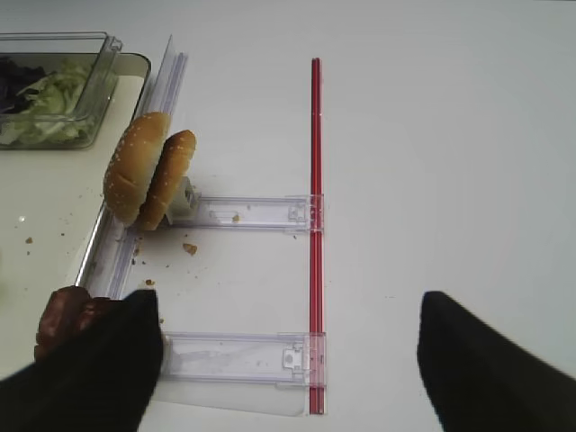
- Work out which of point [94, 295] and point [67, 14] is closer to the camera.
- Point [94, 295].
- Tell me the distance from the viewpoint to point [37, 287]. (Unit: millimetres)
- 361 millimetres.
- distance camera point [207, 182]
(Unit: millimetres)
- 427 millimetres.
- Camera distance of point [328, 180], in millimetres?
- 428 millimetres.
